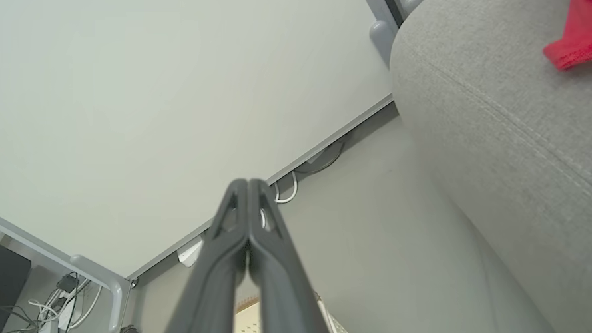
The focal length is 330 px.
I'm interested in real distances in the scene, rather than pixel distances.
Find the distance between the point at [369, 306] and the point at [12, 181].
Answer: 0.803 m
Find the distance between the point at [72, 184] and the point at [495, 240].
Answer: 0.802 m
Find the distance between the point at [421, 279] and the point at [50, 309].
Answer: 1.363 m
